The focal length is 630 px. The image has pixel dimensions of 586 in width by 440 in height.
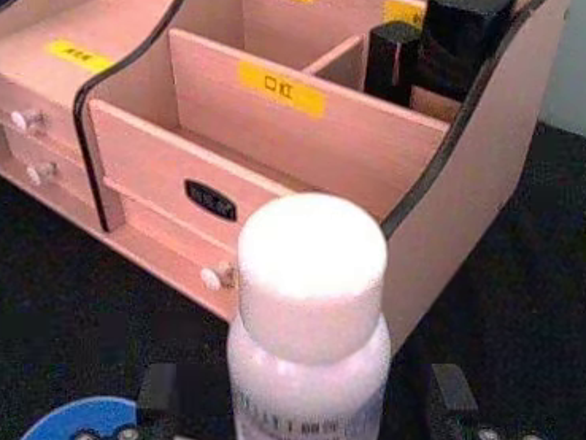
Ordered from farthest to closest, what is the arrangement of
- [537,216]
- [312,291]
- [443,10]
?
[537,216]
[443,10]
[312,291]

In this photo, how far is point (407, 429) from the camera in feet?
0.88

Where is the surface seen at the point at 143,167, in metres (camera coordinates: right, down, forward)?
(-0.071, -0.025, 0.294)

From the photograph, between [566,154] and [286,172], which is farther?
[566,154]

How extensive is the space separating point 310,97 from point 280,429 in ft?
0.53

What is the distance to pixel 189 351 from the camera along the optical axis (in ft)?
0.97

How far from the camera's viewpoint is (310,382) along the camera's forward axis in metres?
0.15

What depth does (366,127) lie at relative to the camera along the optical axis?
27.1cm

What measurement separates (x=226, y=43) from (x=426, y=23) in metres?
0.15

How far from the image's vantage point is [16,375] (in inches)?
11.22

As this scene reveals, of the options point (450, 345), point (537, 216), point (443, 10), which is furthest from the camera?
point (537, 216)

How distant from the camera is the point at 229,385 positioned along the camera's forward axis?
0.28 metres

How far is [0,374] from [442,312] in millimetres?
211

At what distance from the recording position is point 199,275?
323mm

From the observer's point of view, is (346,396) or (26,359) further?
(26,359)

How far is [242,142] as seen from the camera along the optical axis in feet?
1.08

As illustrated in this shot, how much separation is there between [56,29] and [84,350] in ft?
0.64

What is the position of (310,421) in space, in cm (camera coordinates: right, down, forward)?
(0.4, 5.0, 15.9)

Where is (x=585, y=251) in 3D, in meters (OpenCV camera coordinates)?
(0.159, 0.017, 0.346)

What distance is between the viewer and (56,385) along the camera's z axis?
0.28 meters

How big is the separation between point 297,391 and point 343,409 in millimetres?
14

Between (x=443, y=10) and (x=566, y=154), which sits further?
(x=566, y=154)

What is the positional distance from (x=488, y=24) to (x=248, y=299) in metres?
0.15
